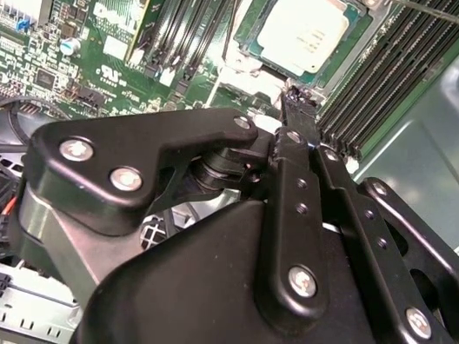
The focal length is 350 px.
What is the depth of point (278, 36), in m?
0.198
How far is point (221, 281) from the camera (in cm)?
6.3
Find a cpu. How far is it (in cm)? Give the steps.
Pixel: (308, 28)
Endpoints: (271, 10), (334, 49)
Span in pixels = sqrt((334 - 271)^2 + (49 - 10)^2) = 74 px
True span ≈ 4.3 cm
Depth = focal length * true span / span in pixels = 350 * 4.3 / 74 = 20.3 cm
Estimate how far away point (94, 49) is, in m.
0.216
